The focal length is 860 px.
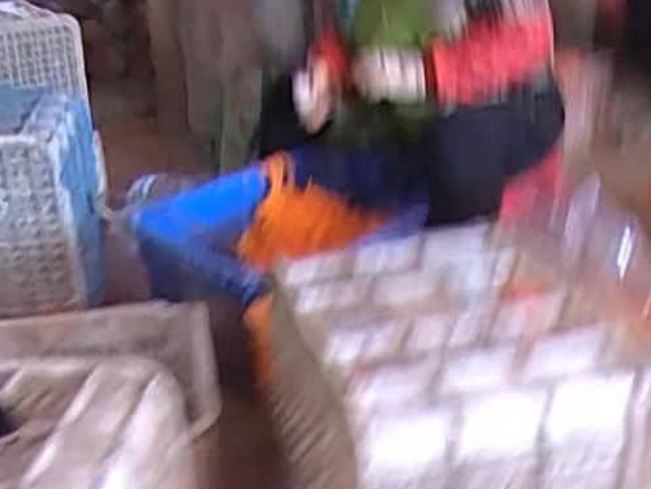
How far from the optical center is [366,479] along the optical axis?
0.662 m

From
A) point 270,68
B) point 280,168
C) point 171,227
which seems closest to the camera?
point 171,227

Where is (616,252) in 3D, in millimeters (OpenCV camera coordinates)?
(502, 14, 1489)

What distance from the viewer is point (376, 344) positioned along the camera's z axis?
0.770 meters

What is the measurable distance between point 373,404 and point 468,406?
0.245 ft

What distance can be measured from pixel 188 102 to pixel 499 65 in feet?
4.360

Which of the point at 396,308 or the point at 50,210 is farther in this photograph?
the point at 50,210

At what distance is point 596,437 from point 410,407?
150 mm

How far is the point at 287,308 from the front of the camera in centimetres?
84.6

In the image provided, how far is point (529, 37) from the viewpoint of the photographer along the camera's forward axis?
4.871ft

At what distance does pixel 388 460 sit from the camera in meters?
0.667

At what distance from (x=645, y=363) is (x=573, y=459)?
97 millimetres

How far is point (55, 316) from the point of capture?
137.6 centimetres

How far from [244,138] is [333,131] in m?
0.461

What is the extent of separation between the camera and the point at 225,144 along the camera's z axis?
2.412 metres

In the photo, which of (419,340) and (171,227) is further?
(171,227)

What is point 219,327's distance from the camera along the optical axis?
1523mm

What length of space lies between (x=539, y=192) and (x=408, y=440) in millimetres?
1278

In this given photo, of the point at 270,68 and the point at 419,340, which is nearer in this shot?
the point at 419,340

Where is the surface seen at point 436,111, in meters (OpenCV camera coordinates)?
(0.228, -0.272, 1.769)

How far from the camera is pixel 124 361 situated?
0.734 m

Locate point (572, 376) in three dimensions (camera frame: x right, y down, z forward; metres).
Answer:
(0.203, 0.108, 0.707)

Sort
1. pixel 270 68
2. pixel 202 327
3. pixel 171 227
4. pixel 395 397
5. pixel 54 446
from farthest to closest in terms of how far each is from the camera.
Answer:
pixel 270 68
pixel 171 227
pixel 202 327
pixel 395 397
pixel 54 446
